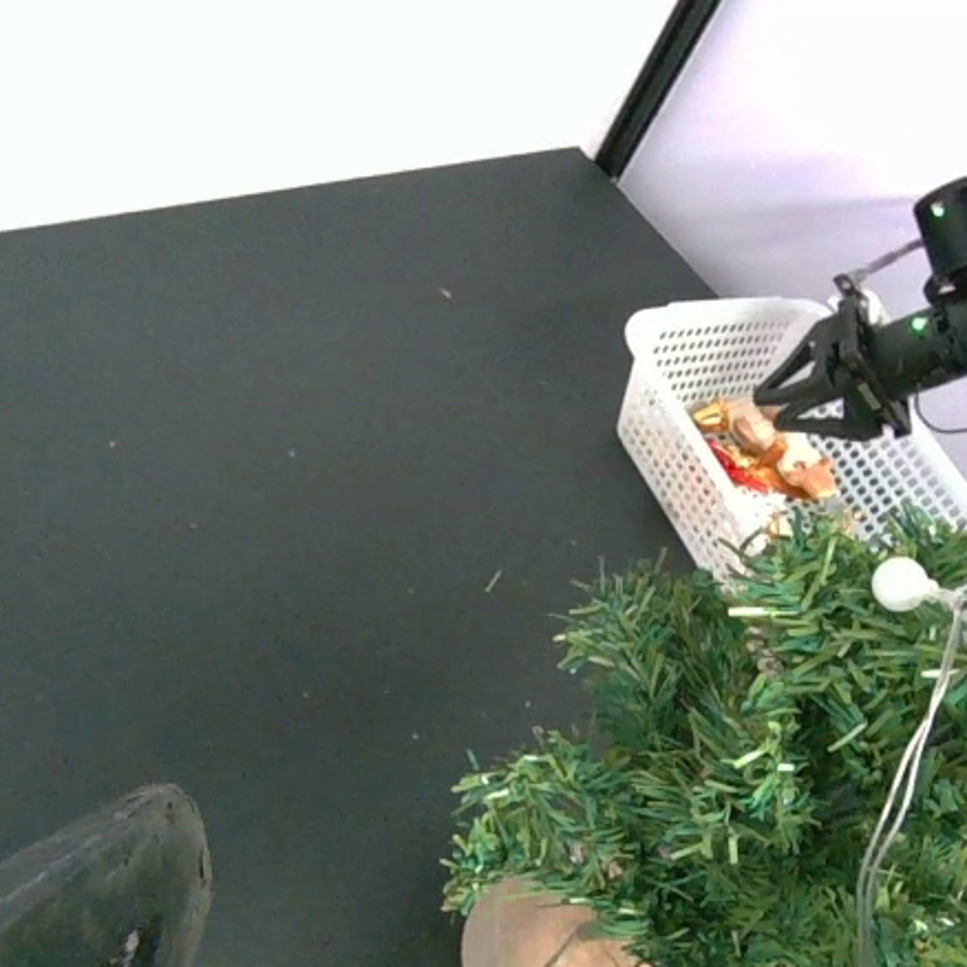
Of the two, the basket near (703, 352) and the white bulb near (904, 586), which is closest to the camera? The white bulb is closest.
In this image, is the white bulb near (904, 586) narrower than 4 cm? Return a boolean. true
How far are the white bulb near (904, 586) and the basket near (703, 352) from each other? Best guess: 51.7 cm.
